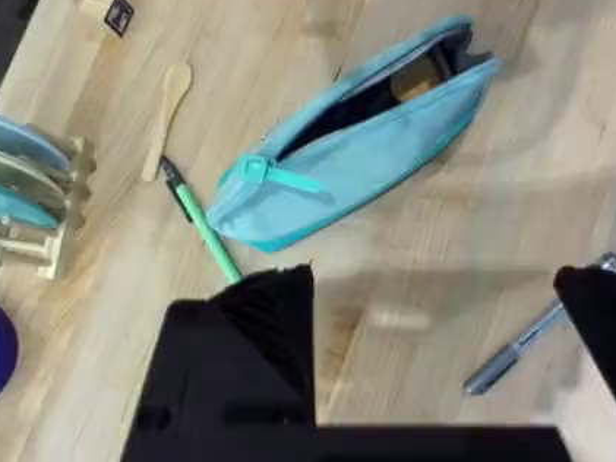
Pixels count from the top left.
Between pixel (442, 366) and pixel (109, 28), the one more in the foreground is pixel (442, 366).
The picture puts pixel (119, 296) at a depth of 458 millimetres.
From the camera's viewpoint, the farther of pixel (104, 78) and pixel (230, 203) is pixel (104, 78).
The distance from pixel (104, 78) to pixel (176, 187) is 137 millimetres.
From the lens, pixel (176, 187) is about 455 millimetres away.
